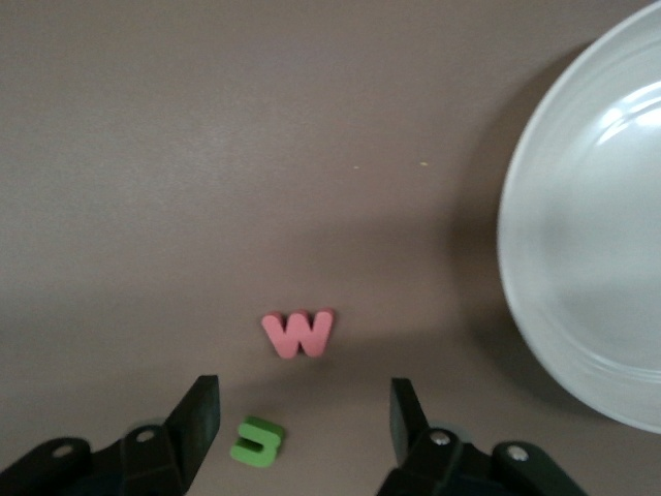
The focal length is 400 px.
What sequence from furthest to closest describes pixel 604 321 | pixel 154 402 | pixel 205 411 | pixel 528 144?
pixel 154 402 > pixel 604 321 > pixel 528 144 > pixel 205 411

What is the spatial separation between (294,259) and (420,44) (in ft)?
0.399

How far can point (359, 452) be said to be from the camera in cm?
22.1

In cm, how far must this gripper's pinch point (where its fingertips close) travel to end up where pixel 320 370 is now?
5.2

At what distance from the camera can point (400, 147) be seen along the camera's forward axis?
0.197m

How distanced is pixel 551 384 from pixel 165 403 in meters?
0.210

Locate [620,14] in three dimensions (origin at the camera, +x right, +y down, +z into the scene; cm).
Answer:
(13.3, -10.9, 18.4)

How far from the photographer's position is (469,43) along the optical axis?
0.189 m

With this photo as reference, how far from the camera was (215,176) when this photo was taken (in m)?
0.203

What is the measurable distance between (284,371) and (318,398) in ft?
0.078

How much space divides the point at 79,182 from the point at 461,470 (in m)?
0.217

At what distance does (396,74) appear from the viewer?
192mm

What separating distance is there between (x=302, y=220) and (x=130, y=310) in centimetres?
10.6

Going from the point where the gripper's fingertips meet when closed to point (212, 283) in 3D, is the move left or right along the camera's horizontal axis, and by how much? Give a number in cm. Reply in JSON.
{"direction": "left", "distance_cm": 5.3}

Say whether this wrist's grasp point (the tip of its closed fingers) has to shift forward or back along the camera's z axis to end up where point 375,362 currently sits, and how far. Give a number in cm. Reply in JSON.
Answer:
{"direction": "forward", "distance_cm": 4.9}

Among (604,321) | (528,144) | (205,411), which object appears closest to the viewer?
(205,411)

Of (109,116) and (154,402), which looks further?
(154,402)

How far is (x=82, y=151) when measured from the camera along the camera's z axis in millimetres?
205

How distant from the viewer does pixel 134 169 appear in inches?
8.07

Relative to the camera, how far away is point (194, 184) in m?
0.204

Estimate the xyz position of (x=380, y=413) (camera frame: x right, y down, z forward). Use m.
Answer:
(0.026, 0.090, 0.217)

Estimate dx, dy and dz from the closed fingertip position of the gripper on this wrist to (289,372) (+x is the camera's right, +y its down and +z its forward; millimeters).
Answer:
(-13, 7, 53)

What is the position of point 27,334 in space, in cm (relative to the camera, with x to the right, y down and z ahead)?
(-17.1, 4.7, 22.1)

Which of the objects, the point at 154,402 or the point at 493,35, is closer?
the point at 493,35

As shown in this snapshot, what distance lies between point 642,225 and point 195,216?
8.71 inches

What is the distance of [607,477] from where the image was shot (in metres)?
0.216

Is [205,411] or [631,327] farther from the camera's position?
[631,327]
